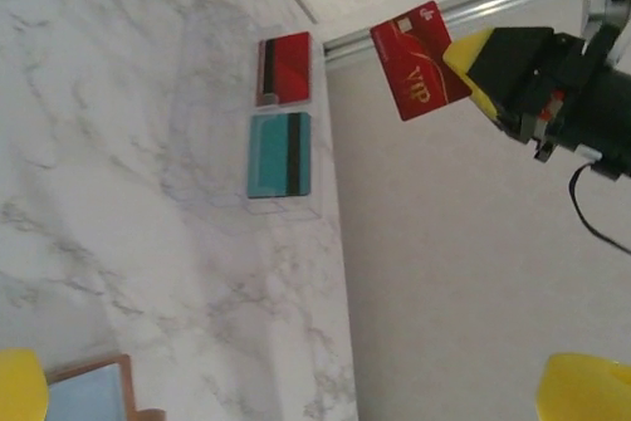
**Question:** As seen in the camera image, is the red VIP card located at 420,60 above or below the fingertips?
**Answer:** above

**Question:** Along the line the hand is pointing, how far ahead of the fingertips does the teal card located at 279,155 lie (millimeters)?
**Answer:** around 347 millimeters

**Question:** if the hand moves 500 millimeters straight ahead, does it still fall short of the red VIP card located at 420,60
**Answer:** no

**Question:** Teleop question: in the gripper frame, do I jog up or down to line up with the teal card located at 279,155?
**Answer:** down

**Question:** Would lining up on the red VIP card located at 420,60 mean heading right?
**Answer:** yes

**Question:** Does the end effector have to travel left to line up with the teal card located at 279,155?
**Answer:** yes

